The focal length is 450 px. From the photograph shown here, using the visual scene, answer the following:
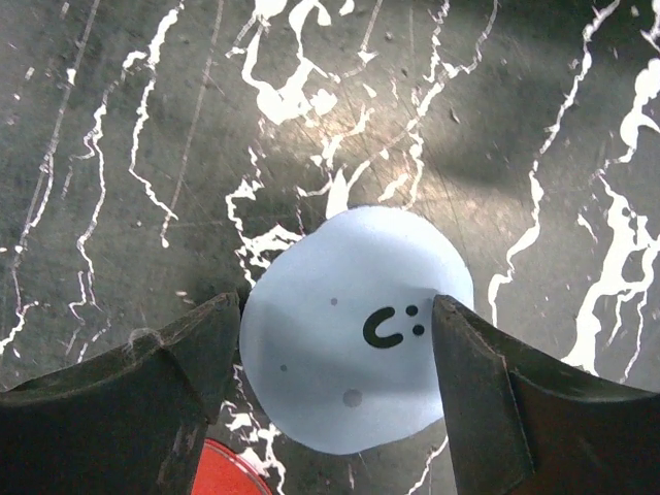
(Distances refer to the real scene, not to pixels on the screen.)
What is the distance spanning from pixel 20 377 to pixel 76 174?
0.242 ft

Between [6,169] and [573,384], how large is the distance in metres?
0.170

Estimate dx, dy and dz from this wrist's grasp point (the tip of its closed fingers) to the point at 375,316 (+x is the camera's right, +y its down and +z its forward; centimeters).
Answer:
(1.5, 0.4, 0.2)

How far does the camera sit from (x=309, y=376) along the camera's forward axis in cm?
15.5

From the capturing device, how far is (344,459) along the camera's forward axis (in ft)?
0.536

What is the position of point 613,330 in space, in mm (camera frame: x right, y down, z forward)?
(104, 30, 156)

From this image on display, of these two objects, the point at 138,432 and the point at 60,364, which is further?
the point at 60,364

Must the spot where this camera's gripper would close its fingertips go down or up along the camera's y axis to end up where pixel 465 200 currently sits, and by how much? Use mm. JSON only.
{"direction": "up", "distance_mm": 35}

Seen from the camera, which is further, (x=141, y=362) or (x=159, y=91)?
(x=159, y=91)

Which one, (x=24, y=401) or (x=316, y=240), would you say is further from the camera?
(x=316, y=240)

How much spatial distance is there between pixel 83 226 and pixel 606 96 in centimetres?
18.0

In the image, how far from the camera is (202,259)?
0.501ft

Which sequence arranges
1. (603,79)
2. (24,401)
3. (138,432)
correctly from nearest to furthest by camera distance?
(24,401) < (138,432) < (603,79)

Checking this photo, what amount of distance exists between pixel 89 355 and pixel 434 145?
0.452 ft

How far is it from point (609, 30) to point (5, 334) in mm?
227

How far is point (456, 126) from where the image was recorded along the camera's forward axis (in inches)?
5.76

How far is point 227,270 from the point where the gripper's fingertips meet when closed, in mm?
37

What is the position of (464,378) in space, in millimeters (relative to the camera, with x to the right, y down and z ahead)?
(32, 31, 104)

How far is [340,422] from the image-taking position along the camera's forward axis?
158mm

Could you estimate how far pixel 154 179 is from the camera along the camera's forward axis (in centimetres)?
14.9

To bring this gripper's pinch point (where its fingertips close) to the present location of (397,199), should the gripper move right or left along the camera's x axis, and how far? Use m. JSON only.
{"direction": "right", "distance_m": 0.022}

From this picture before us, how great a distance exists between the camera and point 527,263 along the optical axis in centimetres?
15.3

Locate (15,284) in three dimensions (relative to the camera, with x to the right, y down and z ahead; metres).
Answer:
(-0.105, 0.012, 0.154)

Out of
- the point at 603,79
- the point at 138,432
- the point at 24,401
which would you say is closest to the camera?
the point at 24,401

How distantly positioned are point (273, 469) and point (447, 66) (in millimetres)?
154

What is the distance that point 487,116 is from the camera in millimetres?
146

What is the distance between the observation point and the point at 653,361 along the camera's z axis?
6.22 inches
